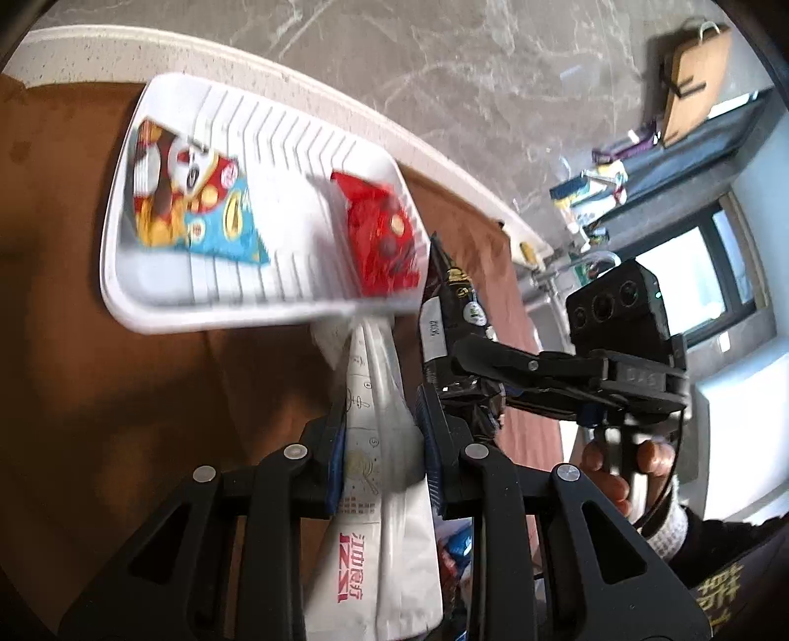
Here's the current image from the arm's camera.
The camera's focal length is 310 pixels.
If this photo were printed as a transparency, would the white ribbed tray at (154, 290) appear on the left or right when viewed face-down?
right
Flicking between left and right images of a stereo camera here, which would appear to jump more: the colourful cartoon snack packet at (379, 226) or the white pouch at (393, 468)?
the white pouch
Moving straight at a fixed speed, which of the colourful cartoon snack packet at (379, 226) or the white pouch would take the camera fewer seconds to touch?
the white pouch
